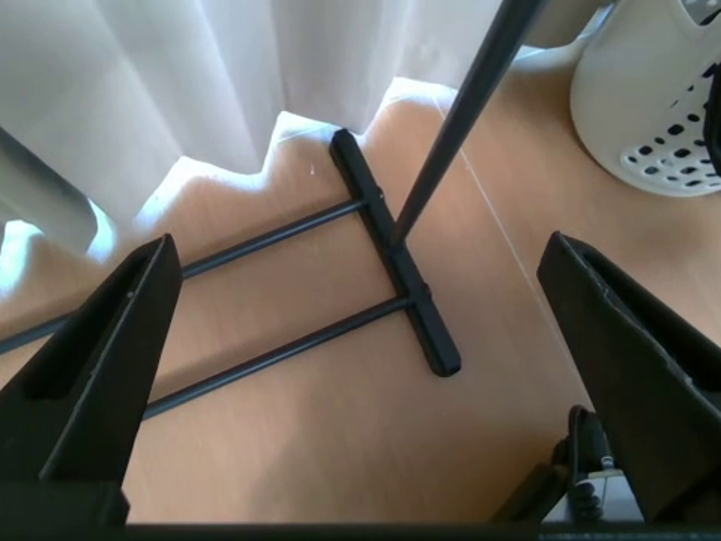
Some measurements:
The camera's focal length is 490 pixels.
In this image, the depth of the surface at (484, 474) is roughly 27.4 inches.
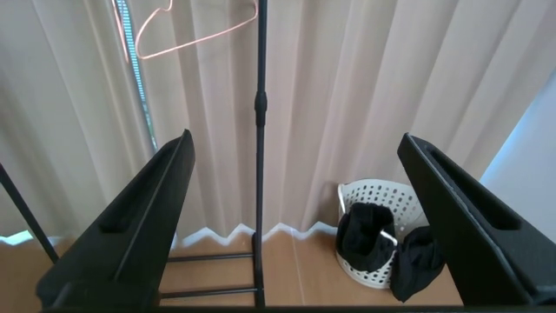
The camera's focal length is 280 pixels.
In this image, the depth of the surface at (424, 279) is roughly 40.6 inches.
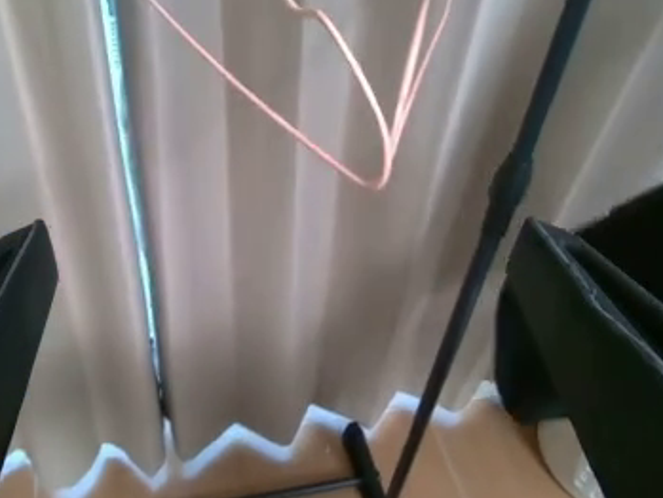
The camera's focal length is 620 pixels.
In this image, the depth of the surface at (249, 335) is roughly 41.7 inches.
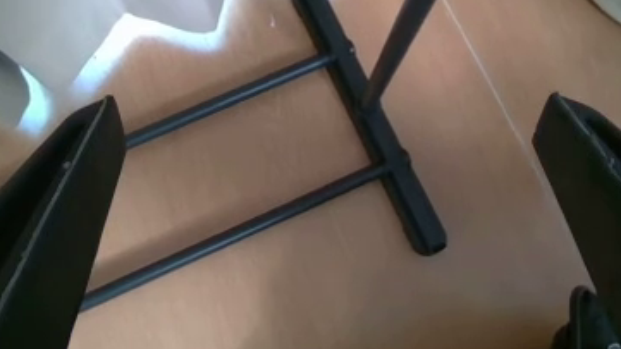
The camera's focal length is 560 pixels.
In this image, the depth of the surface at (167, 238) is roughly 28.1 inches.
